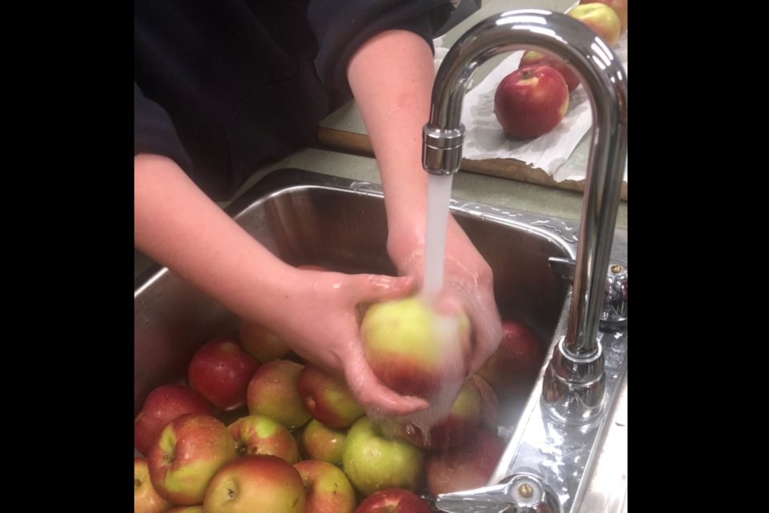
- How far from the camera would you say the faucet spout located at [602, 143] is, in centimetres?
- 46.1 cm
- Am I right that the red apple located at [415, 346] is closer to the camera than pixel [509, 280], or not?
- Yes
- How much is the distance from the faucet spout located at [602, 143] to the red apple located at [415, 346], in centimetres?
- 23.6 cm
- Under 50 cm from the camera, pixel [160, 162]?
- No
